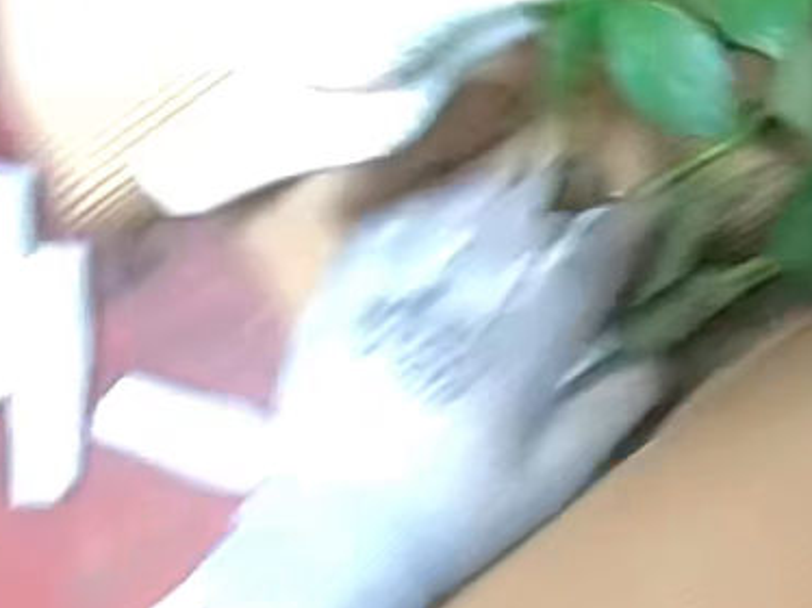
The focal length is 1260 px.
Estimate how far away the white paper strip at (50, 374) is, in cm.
48.5
